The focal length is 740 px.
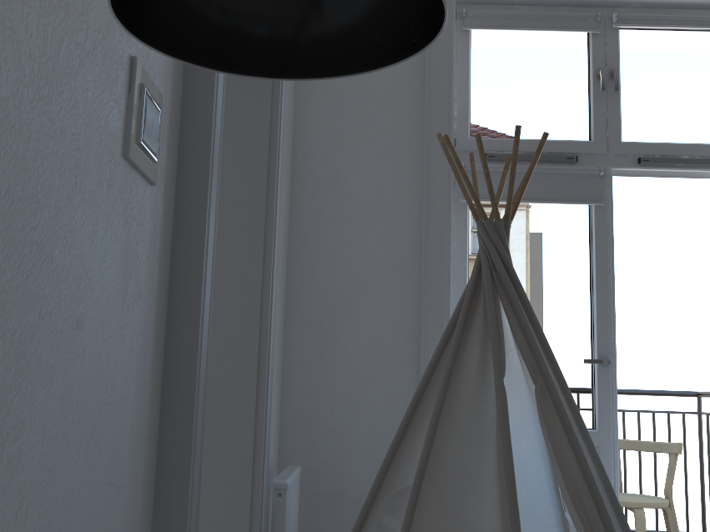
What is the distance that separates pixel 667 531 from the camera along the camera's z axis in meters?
3.73

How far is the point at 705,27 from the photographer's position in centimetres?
306

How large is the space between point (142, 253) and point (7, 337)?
0.37 metres

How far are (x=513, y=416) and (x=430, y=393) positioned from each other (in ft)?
0.92

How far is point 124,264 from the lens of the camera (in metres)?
0.90

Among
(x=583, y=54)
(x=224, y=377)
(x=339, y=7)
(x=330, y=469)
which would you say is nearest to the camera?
(x=339, y=7)

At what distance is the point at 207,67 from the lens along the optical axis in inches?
20.7

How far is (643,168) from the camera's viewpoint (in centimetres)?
299

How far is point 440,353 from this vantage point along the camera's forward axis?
2.10 m

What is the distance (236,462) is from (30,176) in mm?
1368

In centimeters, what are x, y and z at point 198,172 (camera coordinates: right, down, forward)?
(-24, -14, 113)

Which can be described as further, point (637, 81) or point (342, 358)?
point (637, 81)

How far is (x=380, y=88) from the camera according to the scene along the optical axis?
2915 mm

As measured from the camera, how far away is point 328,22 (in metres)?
0.54

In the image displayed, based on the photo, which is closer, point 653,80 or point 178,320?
point 178,320

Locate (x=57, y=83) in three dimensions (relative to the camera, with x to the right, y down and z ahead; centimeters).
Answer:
(-28, -17, 69)

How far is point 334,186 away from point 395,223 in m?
0.28

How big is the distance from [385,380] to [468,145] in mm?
1011

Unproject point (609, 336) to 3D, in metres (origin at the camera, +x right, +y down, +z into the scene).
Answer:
(0.98, 0.27, 2.86)

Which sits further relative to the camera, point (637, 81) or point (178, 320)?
point (637, 81)

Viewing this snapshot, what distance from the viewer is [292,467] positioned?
2411mm

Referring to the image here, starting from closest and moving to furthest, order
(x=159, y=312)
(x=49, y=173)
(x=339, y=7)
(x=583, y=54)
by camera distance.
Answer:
(x=339, y=7), (x=49, y=173), (x=159, y=312), (x=583, y=54)

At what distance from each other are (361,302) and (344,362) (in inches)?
9.2
